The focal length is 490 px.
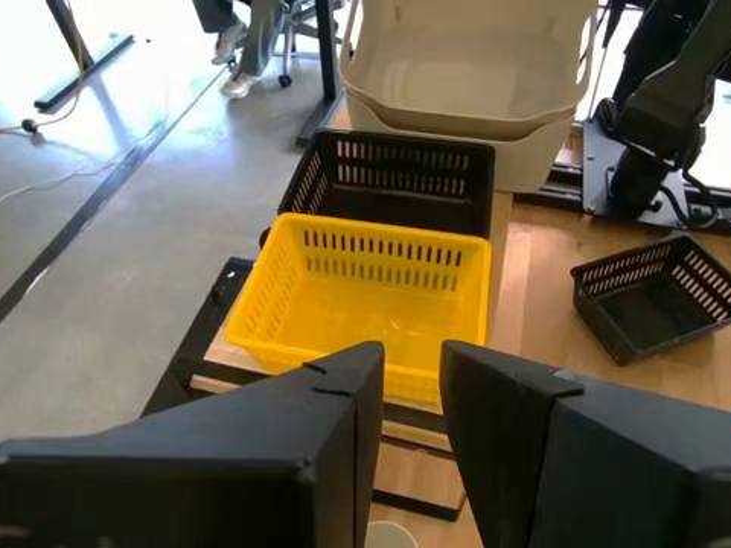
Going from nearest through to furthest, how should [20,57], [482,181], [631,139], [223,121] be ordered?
1. [482,181]
2. [631,139]
3. [223,121]
4. [20,57]

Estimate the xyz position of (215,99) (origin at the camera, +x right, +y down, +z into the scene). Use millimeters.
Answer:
(-864, -1004, 2843)

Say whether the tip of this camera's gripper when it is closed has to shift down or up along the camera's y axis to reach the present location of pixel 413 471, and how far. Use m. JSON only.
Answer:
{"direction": "down", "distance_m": 0.166}

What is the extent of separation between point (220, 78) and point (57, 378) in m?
2.091

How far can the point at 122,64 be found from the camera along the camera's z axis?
10.424 ft

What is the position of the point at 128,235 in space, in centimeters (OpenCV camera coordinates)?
(-99.6, -16.3, 207.2)

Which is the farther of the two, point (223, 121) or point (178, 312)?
point (223, 121)

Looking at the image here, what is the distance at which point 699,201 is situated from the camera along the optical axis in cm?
65.5

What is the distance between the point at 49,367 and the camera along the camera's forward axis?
1.628 m

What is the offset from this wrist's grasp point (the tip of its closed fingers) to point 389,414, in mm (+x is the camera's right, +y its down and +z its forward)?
(4, 68, 199)

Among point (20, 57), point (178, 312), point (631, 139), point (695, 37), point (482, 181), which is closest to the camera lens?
point (482, 181)

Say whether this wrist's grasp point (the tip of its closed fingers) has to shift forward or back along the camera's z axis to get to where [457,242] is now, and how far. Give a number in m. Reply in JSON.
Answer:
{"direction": "forward", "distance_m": 0.242}

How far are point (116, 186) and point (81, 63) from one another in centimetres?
129.6

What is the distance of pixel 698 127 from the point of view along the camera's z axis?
535 millimetres

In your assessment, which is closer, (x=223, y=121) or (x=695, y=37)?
(x=695, y=37)

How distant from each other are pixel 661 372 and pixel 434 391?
356mm

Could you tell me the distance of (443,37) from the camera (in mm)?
493

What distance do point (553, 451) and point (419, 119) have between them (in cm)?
39.4

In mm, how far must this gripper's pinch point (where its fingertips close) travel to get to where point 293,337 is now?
265

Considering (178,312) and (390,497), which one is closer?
(390,497)

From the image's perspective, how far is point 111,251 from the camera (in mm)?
2002

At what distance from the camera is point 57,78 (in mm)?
3044

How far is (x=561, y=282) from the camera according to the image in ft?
1.991

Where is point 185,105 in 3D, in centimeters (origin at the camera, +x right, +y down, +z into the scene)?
(-102.3, -95.4, 279.8)

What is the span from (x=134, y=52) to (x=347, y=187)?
11.514ft

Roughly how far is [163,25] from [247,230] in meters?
2.407

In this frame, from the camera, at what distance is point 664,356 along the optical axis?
531 mm
